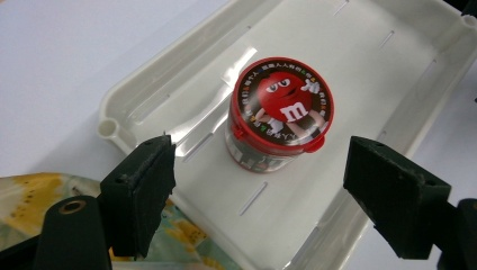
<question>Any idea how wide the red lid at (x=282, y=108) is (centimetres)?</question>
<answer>About 6.3 cm across.</answer>
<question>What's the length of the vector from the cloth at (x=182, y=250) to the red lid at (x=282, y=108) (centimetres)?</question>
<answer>Around 9.8 cm, point to point.</answer>
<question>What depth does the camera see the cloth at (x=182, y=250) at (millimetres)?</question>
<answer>Approximately 129 mm.</answer>
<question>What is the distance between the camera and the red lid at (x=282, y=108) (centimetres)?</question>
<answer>Roughly 14.9 cm.</answer>
